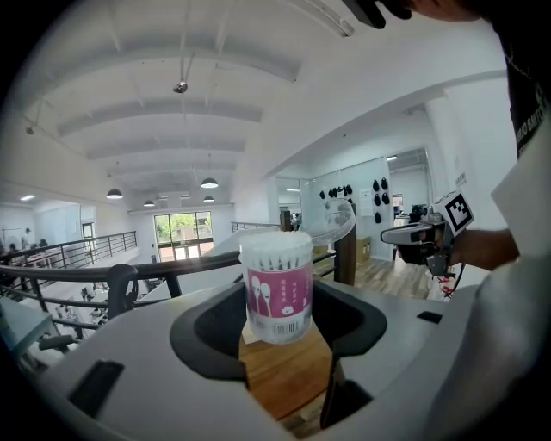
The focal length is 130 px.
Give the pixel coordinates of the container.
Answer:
(278, 291)

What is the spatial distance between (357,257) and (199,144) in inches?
214.81

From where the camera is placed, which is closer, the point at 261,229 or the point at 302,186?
the point at 261,229

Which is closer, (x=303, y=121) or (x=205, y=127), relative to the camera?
(x=303, y=121)

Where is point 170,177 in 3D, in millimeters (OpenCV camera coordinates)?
(-4647, -1865, 4562)

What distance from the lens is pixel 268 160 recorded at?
2752mm

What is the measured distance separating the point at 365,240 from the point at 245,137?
4.454 m

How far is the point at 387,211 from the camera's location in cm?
239.6

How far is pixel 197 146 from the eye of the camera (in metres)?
3.386

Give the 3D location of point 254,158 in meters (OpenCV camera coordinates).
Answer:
(-0.636, -1.710, 3.419)

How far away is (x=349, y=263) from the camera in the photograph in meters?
1.389

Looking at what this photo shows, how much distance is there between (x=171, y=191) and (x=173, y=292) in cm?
630.2

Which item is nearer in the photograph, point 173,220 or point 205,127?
point 205,127

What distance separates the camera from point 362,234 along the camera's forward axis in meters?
3.001

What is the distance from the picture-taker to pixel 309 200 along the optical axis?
14.104 feet

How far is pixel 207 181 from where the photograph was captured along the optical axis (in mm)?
3430

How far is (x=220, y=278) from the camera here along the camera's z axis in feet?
6.241

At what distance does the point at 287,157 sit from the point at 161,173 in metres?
5.531
